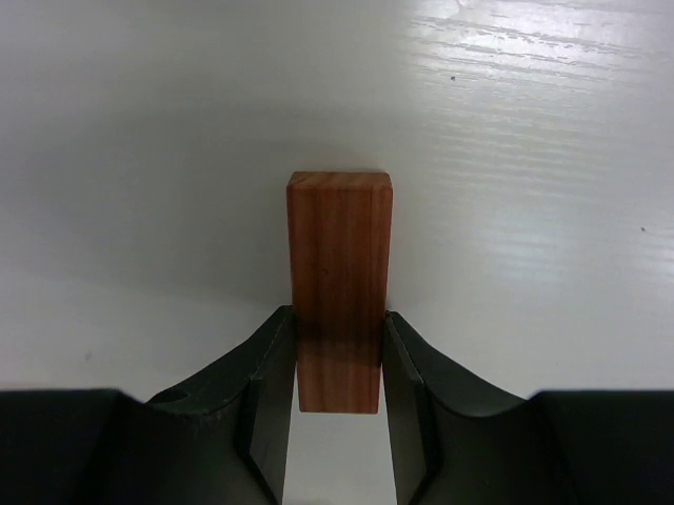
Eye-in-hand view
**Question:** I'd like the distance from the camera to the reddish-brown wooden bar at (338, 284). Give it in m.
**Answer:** 0.13 meters

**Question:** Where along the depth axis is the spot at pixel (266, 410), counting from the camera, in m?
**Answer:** 0.09 meters

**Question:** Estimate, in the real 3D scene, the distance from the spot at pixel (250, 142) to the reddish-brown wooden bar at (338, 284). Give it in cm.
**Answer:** 5 centimeters

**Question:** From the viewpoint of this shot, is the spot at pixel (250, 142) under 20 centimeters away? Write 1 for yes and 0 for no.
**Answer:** 1

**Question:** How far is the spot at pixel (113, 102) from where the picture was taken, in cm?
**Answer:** 12 centimeters

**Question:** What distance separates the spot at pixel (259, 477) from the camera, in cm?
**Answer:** 8 centimeters

